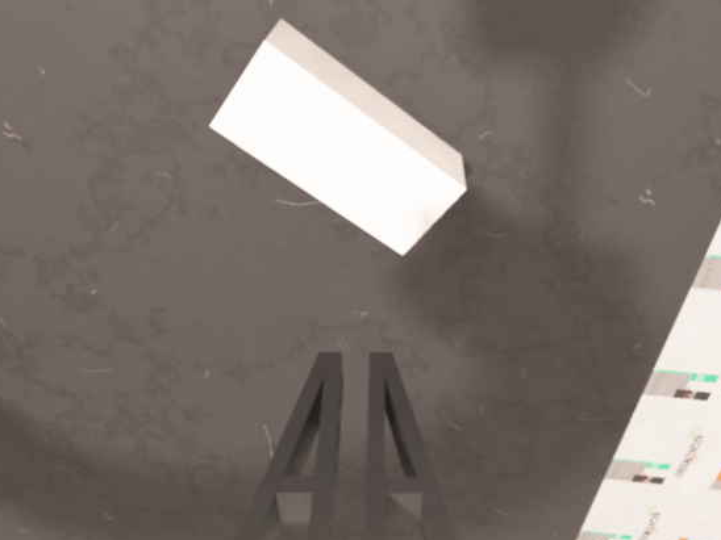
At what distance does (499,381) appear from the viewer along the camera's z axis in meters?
0.319

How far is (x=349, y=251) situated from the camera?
0.281m

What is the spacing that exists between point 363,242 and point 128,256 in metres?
0.108

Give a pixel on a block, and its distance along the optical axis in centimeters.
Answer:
(341, 139), 22.0 centimeters

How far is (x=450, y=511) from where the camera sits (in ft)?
1.256

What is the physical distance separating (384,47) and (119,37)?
0.098 metres

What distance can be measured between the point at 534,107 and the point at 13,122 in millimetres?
205

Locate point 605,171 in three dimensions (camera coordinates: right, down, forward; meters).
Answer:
(0.098, -0.039, 0.250)

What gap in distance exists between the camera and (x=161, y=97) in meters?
0.247

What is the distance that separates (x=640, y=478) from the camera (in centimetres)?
160.3

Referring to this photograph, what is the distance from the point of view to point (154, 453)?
371mm

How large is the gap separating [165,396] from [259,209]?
13.2cm

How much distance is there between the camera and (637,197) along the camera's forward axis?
0.255 metres

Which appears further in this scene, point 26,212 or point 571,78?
point 26,212

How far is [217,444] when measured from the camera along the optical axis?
0.362 metres

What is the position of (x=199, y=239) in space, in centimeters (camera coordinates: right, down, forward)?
(-7.1, -1.3, 28.4)
